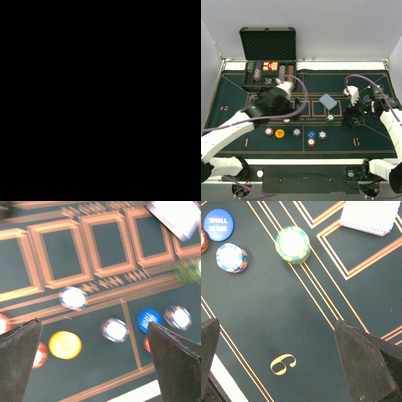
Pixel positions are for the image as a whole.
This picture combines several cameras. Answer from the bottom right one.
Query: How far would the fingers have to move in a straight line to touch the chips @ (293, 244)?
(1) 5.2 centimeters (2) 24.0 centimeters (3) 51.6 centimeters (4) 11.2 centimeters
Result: (4) 11.2 centimeters
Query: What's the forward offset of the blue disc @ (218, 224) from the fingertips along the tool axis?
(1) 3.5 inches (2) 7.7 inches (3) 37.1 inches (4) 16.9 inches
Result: (2) 7.7 inches
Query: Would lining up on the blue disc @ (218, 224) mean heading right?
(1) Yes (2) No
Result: (2) No
